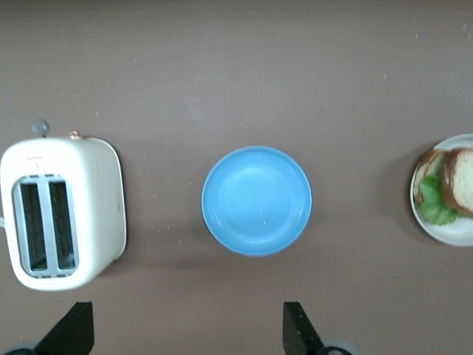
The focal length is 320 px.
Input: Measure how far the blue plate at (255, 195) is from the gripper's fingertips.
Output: roughly 44.7 cm
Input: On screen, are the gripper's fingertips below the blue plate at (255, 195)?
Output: yes
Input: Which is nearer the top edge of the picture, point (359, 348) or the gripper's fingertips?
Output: the gripper's fingertips
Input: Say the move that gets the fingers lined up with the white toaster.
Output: left by 21.2 cm, up by 3.0 cm
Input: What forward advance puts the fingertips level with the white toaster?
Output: roughly 31.9 cm
